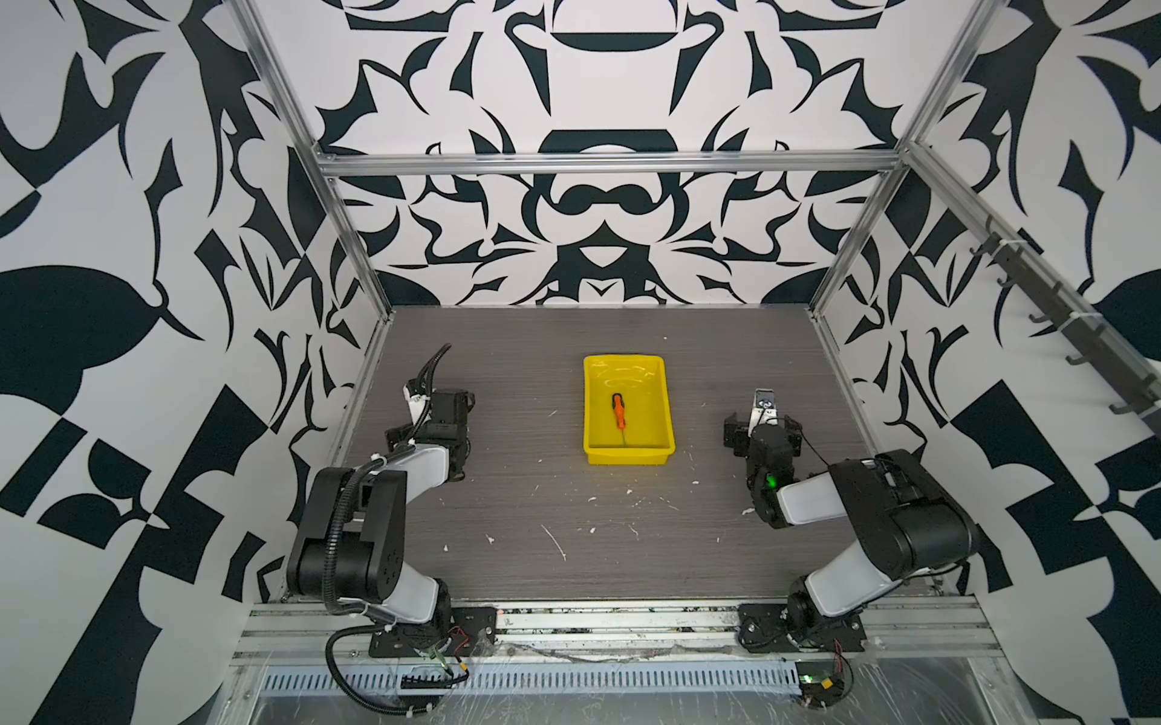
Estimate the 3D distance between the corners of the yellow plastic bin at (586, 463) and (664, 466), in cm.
15.9
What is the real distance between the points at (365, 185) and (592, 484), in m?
0.81
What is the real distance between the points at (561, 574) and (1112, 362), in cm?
82.5
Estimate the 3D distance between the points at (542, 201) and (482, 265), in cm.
24.9
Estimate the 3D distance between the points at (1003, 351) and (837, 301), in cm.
49.5
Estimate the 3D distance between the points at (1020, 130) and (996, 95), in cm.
10.4
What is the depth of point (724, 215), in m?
1.08
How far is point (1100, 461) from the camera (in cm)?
59.3
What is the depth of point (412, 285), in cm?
121.9
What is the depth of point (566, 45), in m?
0.80
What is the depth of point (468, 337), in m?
1.22
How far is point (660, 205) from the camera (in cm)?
105.6
